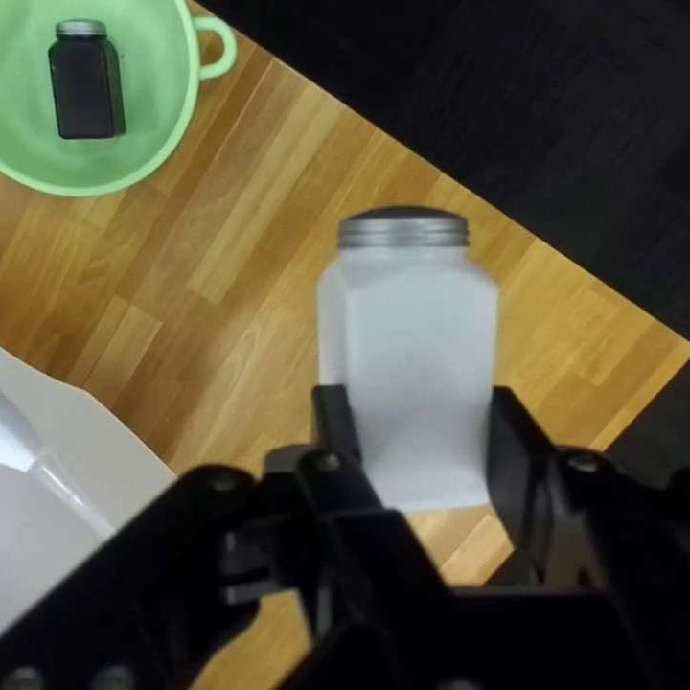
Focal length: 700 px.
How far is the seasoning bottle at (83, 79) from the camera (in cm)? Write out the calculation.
Actual size ≈ 4.1 cm
Endpoints: (52, 82), (119, 76)
Apparent size = √((119 − 52)² + (82 − 76)²) = 67 px
Distance from the camera = focal length × actual size / apparent size = 700 × 4.1 / 67 = 42.8 cm
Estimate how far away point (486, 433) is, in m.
0.161
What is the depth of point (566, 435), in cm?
55.5
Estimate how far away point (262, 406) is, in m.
0.551
